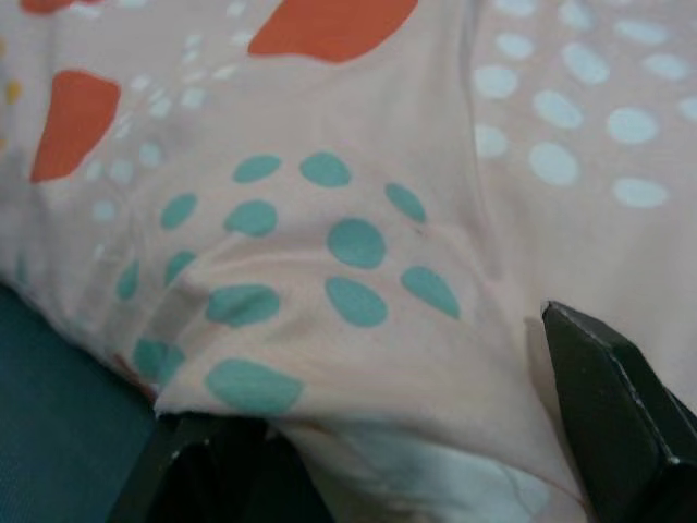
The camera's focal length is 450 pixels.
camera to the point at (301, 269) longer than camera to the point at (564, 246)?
no
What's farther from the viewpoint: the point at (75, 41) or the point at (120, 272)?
the point at (75, 41)
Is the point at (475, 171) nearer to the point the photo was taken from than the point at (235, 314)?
no
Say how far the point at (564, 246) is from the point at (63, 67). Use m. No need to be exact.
0.18 m
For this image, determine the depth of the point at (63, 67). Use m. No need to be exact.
0.16 m
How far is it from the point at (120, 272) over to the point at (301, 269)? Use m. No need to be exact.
0.07 m
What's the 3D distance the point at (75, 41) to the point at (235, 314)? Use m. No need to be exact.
0.16 m
